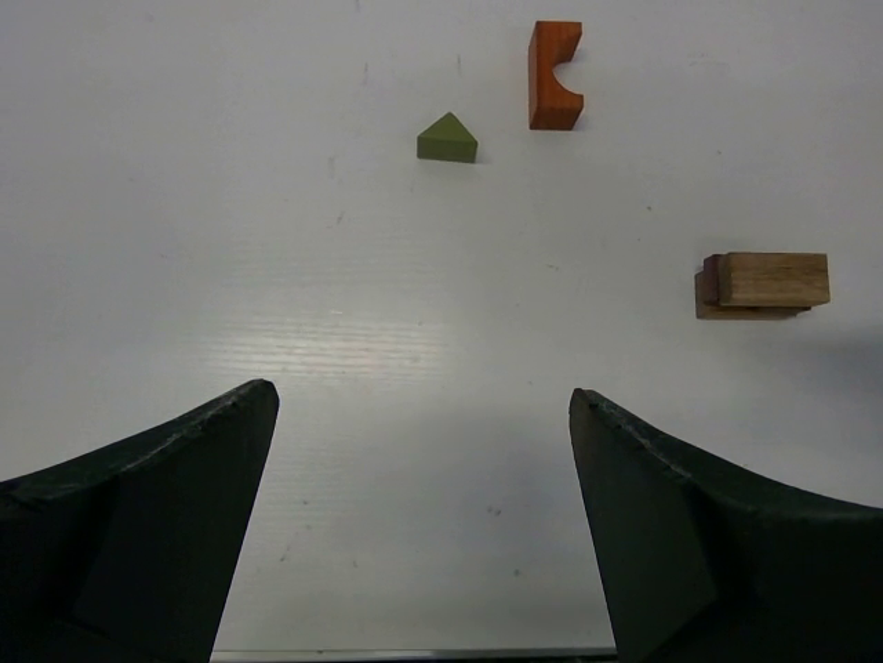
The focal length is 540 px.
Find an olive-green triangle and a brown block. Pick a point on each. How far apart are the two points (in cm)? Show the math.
Olive-green triangle: pixel (446, 141), depth ≈ 33.7 cm
Brown block: pixel (752, 279), depth ≈ 31.2 cm
Offset across the image ≈ 19.8 cm
Depth offset = 33.7 - 31.2 = 2.5 cm
Straight-line distance = sqrt(offset across the image^2 + depth offset^2) = sqrt(19.8^2 + 2.5^2) = 20.0 cm
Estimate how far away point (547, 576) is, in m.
0.336
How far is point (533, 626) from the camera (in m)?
0.333
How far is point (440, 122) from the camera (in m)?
0.334
